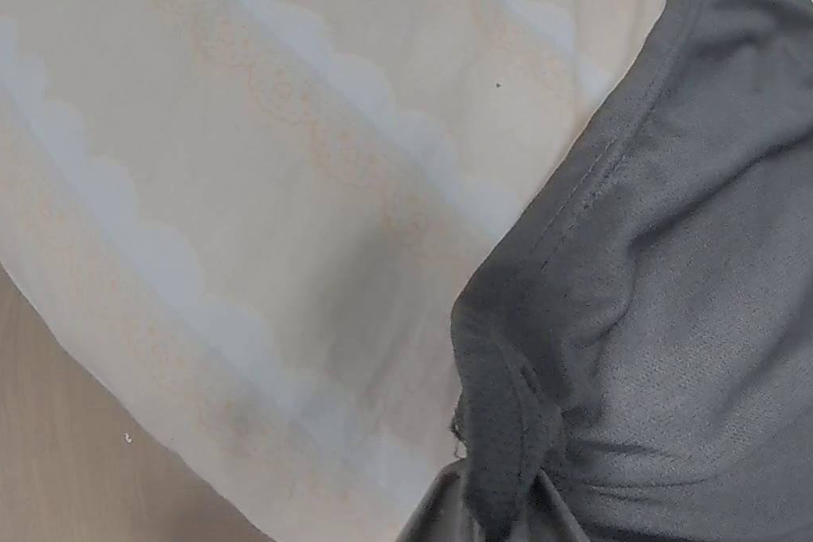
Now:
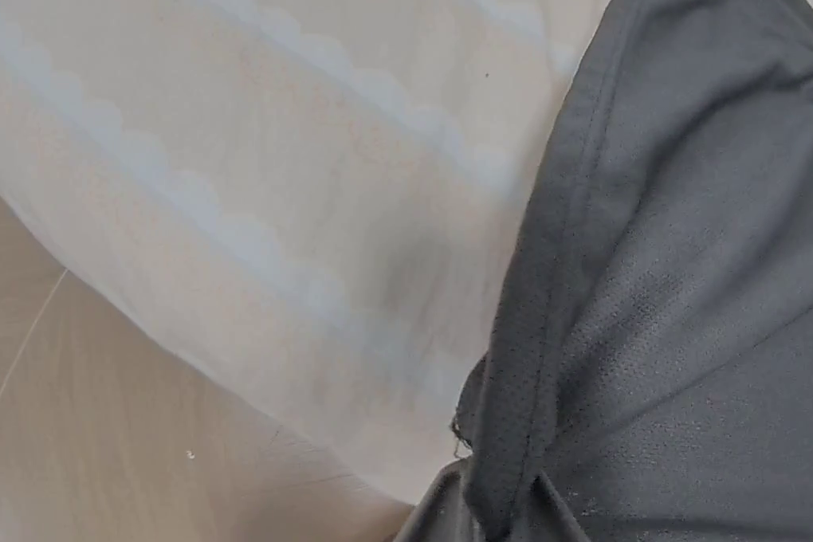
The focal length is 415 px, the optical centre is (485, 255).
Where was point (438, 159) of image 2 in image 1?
[420, 185]
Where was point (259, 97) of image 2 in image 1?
[207, 74]
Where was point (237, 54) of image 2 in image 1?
[192, 16]
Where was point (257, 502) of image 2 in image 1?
[192, 496]
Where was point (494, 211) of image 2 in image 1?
[482, 263]
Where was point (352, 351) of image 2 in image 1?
[277, 421]
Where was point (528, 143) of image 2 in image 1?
[537, 180]
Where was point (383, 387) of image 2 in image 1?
[313, 469]
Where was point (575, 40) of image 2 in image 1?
[608, 59]
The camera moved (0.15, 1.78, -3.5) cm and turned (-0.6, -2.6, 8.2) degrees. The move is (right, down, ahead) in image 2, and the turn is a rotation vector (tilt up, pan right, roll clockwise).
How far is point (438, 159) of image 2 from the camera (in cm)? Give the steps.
Same point in image 1: (420, 185)
Lens distortion: small
Without the rotation = (420, 185) rotated by (0.6, 2.6, -8.2) degrees = (429, 190)
Parallax in y = 190 − 159 = 31 px
Pixels from centre = 190 − 255 = -65 px
Depth = (focal length × move down − pixels from centre × move ahead) ÷ parallax = (415 × 1.78 − (-65) × (-3.5)) ÷ 31 = (738.7 − 227.5) ÷ 31 = 511.2 ÷ 31 = 16.5 cm
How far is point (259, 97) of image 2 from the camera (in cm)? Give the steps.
Same point in image 1: (207, 74)
Lens distortion: too large to triangulate
Depth ≈ 14.3 cm
